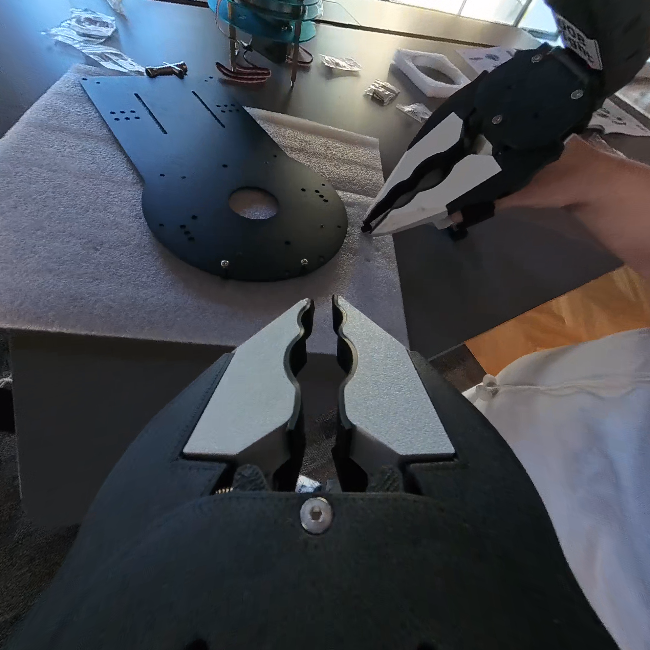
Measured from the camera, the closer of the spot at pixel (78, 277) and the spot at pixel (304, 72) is the spot at pixel (78, 277).
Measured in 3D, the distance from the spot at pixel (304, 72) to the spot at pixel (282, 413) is 478 mm.
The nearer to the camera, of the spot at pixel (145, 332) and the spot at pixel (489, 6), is the spot at pixel (145, 332).
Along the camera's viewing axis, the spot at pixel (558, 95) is 175 mm out.
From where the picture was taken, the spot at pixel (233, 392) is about 81 mm away.
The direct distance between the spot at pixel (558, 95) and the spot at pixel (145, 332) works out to 298 mm.
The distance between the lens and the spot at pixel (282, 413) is 74 mm.
